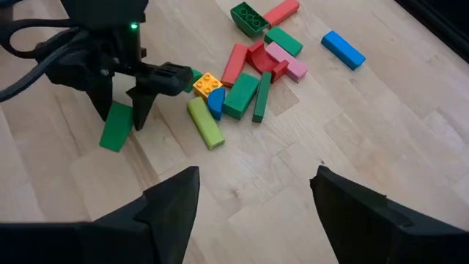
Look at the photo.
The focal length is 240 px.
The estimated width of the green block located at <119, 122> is 3.3 cm.
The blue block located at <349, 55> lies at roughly 38.7 cm from the camera.
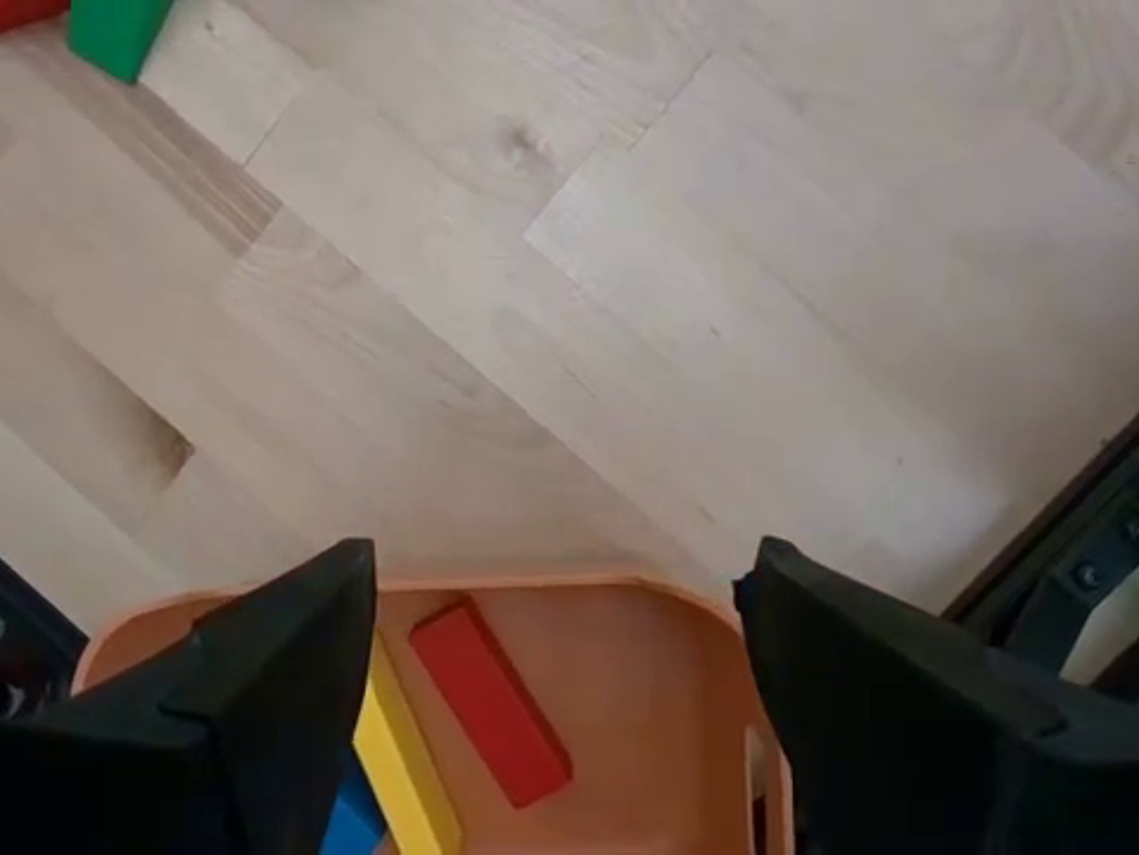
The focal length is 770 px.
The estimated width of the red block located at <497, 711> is 2.7 cm.
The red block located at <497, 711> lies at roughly 27.9 cm from the camera.
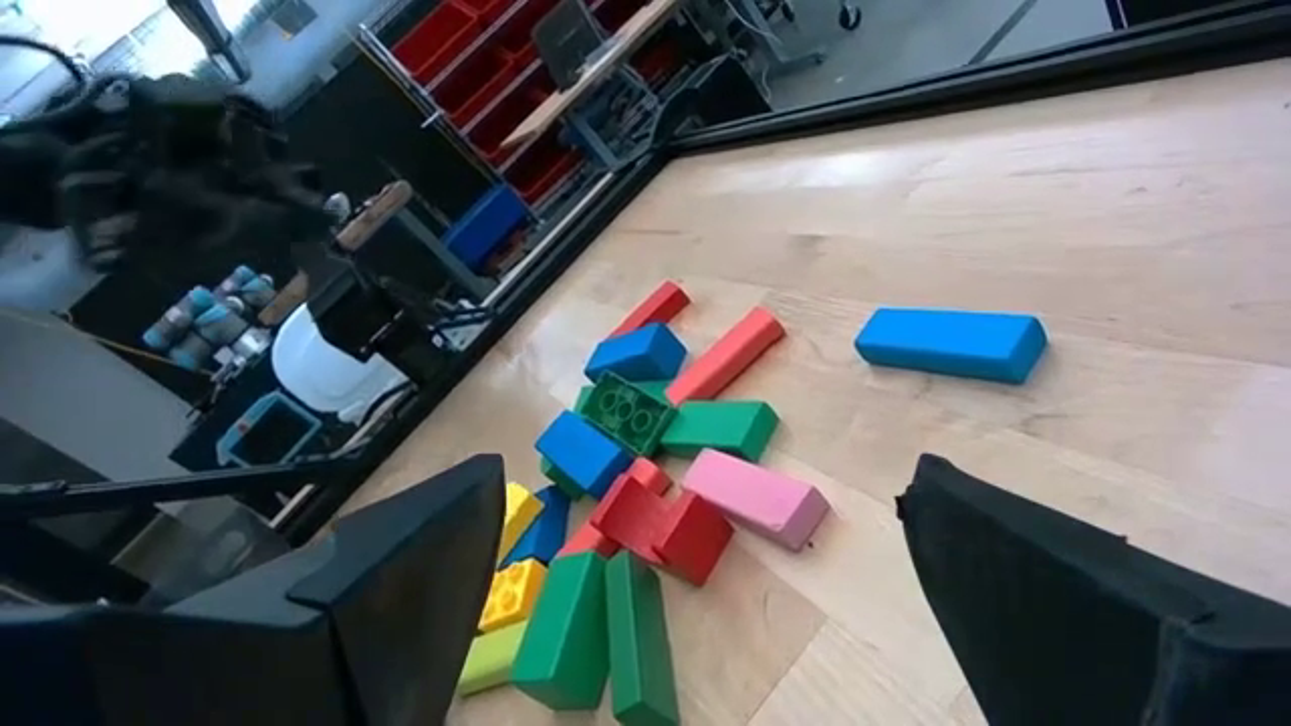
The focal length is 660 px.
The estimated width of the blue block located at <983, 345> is 2.7 cm.
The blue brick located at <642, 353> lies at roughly 40.5 cm from the camera.
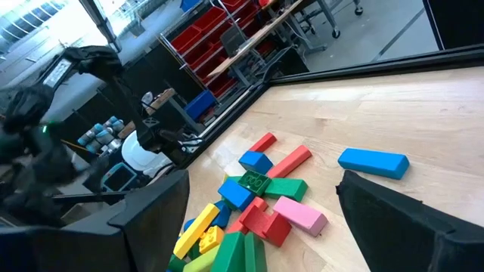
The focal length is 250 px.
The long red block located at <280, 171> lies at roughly 37.8 cm from the camera.
